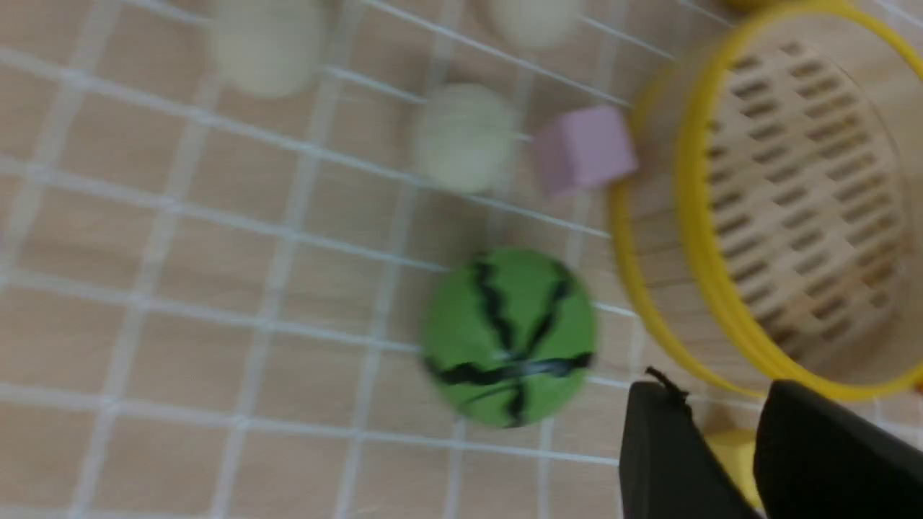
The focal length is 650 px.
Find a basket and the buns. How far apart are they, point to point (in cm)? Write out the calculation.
Basket: at (693, 238), depth ≈ 29.8 cm
Buns: at (266, 43), depth ≈ 27.2 cm
Difference in the image plane ≈ 20.3 cm
Depth difference = 29.8 - 27.2 = 2.6 cm
Distance = √(difference in the image plane² + depth difference²) = √(20.3² + 2.6²) = 20.5 cm
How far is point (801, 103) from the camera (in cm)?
39.3
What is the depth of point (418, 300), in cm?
30.3
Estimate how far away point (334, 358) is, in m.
0.284
